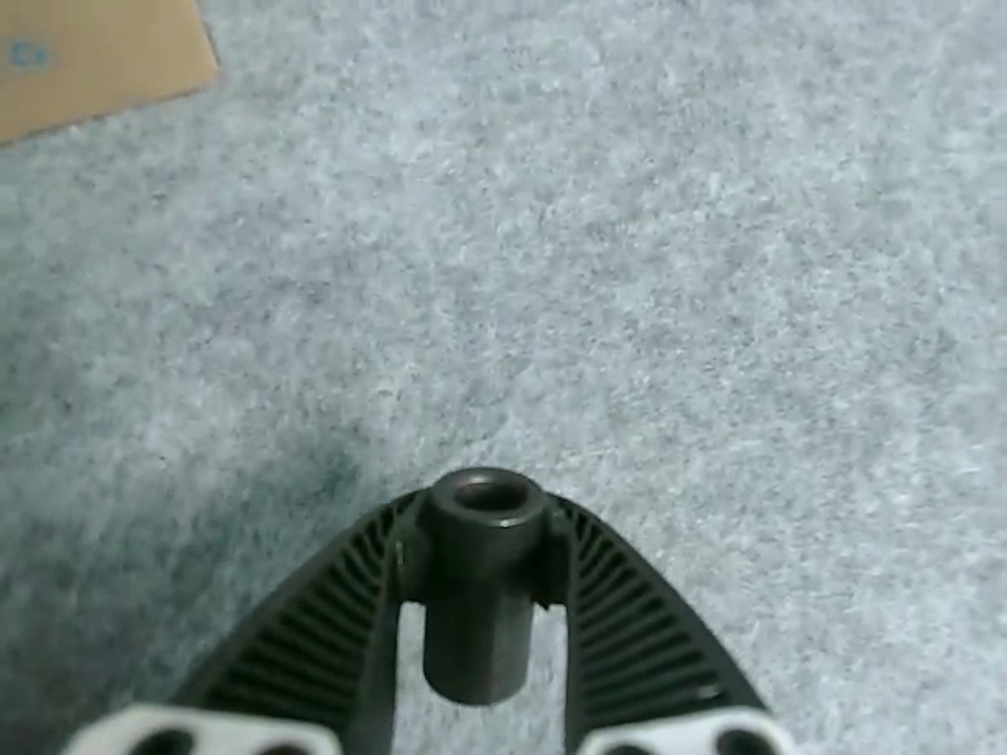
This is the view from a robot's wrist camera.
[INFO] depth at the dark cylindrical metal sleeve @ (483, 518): 10.8 centimetres
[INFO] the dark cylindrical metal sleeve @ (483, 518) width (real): 1.6 centimetres
